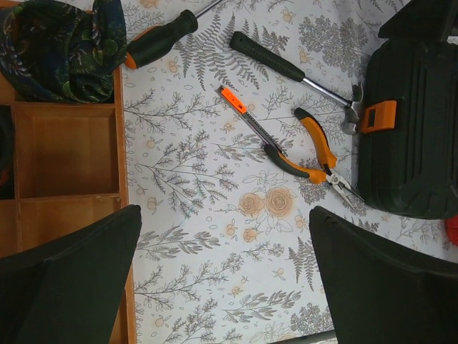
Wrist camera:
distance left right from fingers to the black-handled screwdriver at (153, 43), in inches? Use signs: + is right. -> -3.1
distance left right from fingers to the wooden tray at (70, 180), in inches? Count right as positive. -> -6.4
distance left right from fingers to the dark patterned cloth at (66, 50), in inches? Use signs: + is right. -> -5.2
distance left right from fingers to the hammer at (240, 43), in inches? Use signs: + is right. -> 0.7
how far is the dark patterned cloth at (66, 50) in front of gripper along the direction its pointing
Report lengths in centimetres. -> 14.2
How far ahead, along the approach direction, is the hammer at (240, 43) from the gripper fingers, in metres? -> 0.261
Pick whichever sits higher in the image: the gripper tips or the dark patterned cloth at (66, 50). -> the dark patterned cloth at (66, 50)
